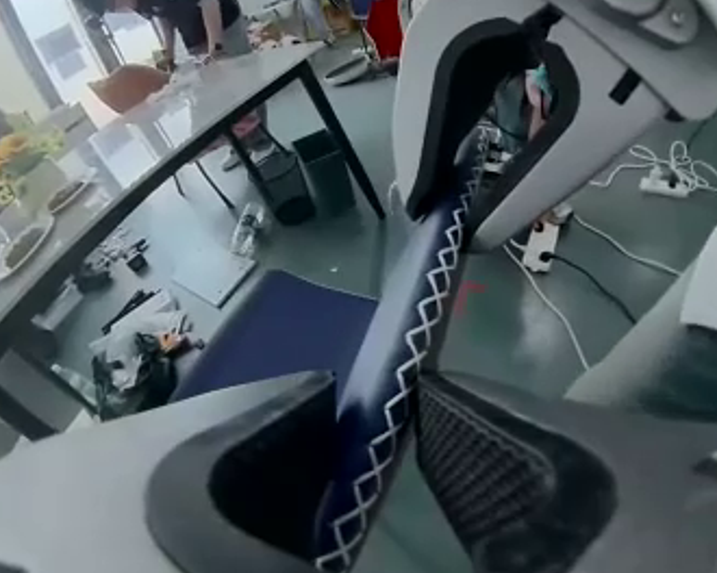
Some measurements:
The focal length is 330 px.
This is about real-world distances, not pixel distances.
Between the point at (98, 328) and the point at (531, 31), how far is it? Roughly 74.0 inches in a straight line.
Say which is more distant from the camera: the point at (559, 337) or the point at (98, 328). I think the point at (98, 328).
Which lies at a shorter distance from the camera: the point at (531, 31) or the point at (439, 200)? The point at (531, 31) is closer to the camera.
What's the range from the camera to the point at (257, 142)? The camera is 77.0 inches from the point at (257, 142).
What's the as-the-crow-flies distance from the point at (439, 200) to the point at (257, 142)? Somewhere around 84.4 inches.
